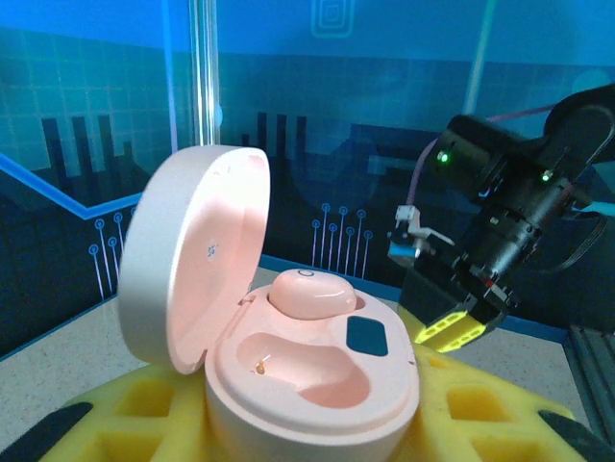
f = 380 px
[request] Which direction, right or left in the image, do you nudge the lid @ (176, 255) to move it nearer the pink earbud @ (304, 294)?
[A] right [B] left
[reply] [A]
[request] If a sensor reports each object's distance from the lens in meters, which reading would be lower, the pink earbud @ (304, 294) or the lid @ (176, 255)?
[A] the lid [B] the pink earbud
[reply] [A]
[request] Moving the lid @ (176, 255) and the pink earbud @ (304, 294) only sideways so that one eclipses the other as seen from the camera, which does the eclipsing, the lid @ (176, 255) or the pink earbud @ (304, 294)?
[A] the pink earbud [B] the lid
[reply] [B]
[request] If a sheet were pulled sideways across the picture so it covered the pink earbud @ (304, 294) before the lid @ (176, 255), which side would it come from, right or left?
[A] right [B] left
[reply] [A]
